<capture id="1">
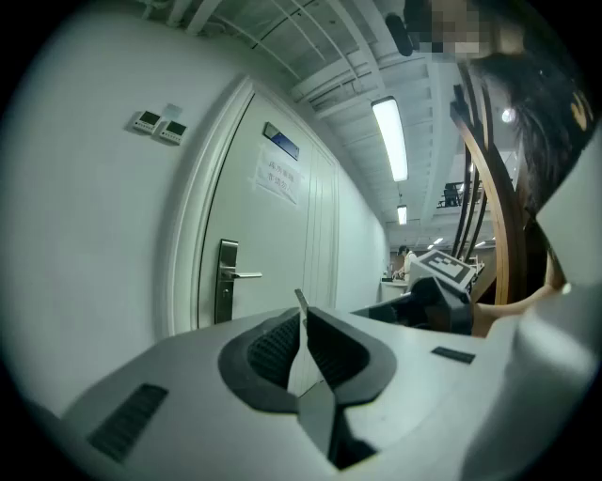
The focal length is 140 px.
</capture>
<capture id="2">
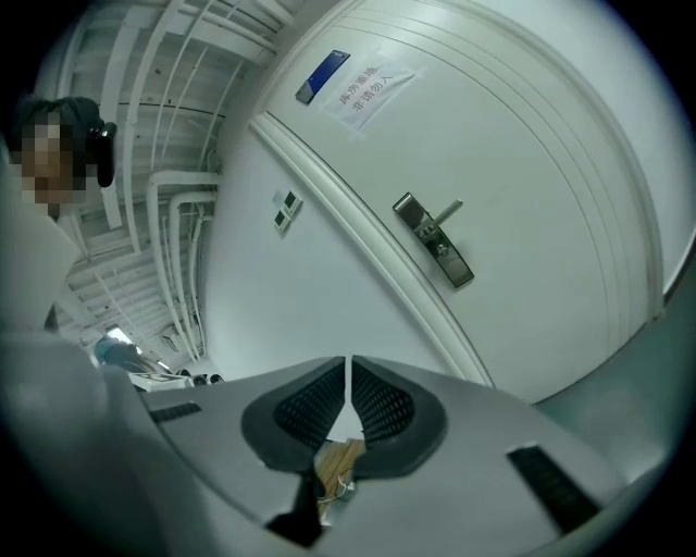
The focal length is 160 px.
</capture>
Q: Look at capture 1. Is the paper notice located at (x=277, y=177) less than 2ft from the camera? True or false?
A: false
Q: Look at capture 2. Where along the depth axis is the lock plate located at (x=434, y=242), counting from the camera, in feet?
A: around 1.5ft
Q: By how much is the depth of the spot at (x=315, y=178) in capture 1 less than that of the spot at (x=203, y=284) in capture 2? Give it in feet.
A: 2.5ft
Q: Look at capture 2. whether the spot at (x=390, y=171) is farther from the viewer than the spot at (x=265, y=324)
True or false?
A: false
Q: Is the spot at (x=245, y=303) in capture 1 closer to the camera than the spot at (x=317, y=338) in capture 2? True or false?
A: true
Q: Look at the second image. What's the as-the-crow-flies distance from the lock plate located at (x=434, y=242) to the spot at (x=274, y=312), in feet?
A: around 3.2ft
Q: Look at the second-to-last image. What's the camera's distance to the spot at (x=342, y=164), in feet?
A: around 4.9ft
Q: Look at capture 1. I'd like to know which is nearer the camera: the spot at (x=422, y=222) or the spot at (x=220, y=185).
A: the spot at (x=220, y=185)
